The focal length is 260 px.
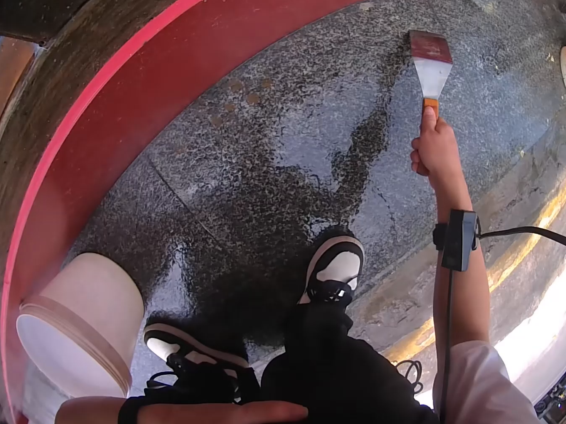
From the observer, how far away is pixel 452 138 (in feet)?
0.948

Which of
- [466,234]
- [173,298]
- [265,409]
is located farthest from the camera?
[173,298]

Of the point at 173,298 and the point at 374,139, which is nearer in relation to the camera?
the point at 374,139

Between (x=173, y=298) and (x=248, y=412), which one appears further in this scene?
(x=173, y=298)

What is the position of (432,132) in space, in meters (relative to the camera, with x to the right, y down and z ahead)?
(0.194, -0.110, 0.290)

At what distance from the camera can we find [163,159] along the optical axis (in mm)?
389

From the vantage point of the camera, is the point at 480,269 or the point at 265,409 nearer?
the point at 265,409

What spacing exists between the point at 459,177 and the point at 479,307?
0.549 feet

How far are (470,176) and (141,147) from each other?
2.172 feet

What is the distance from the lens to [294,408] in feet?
0.379

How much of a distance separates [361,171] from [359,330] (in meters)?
0.576

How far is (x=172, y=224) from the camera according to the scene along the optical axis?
0.430 meters

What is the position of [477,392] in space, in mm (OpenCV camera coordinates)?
(162, 159, 134)

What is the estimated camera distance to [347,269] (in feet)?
1.429

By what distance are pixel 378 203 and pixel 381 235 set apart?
7.1 centimetres

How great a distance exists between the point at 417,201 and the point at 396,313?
1.548 feet

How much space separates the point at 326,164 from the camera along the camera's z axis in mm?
428

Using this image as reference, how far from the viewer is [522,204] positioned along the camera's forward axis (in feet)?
2.197

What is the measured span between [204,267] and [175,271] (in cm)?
6.1

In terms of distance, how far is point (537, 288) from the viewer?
2.778 feet

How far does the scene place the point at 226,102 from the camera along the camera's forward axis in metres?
0.374

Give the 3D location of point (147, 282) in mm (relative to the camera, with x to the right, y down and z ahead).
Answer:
(-281, 138, 459)

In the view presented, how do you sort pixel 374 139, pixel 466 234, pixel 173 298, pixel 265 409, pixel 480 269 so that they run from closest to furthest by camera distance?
pixel 265 409 < pixel 466 234 < pixel 480 269 < pixel 374 139 < pixel 173 298
